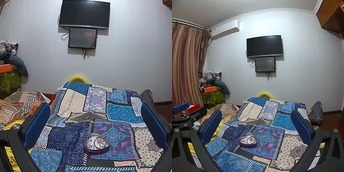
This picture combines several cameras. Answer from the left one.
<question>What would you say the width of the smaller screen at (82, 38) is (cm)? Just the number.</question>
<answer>38.3</answer>
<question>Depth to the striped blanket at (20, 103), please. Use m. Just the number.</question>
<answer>0.862</answer>
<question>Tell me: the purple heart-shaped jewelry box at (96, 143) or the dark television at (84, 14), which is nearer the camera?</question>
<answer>purple heart-shaped jewelry box</answer>
